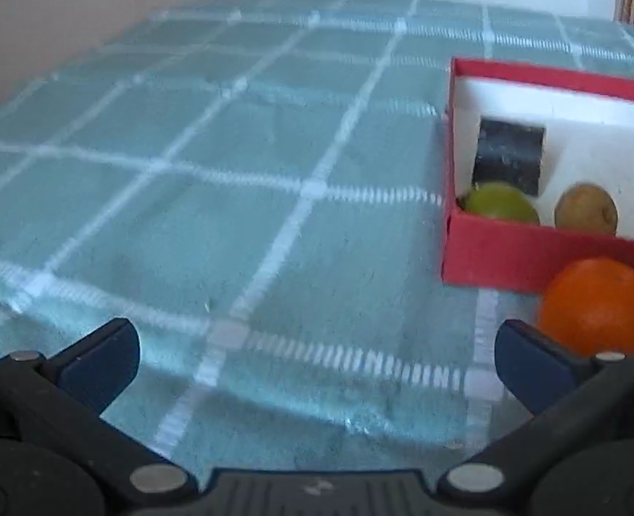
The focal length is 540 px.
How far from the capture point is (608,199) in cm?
20.4

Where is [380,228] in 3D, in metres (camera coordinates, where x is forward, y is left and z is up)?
(0.236, -0.028, 0.013)

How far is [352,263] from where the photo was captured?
21.8 centimetres

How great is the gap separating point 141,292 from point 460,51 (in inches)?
14.31

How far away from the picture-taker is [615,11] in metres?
0.719

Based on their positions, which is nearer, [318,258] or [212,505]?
[212,505]

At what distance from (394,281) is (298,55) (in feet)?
0.919

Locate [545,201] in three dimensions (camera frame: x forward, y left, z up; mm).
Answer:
(246, -112, 26)

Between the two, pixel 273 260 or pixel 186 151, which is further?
pixel 186 151

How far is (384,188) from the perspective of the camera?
0.863ft

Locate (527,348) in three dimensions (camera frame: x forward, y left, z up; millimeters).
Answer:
(118, -49, -22)

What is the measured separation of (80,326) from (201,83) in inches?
9.55

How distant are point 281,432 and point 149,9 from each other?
33.11 inches

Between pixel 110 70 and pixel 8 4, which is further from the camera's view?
pixel 8 4

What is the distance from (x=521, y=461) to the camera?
0.221 ft

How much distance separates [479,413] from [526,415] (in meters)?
0.015

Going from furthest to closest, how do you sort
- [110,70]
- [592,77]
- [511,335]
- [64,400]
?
[110,70] > [592,77] > [511,335] > [64,400]

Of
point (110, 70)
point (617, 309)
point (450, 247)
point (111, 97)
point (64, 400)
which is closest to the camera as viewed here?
point (64, 400)

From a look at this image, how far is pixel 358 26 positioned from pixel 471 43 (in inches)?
4.49

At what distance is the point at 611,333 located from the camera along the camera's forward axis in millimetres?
147

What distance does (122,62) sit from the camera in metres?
0.424

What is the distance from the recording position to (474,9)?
574mm

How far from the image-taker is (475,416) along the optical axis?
0.517ft
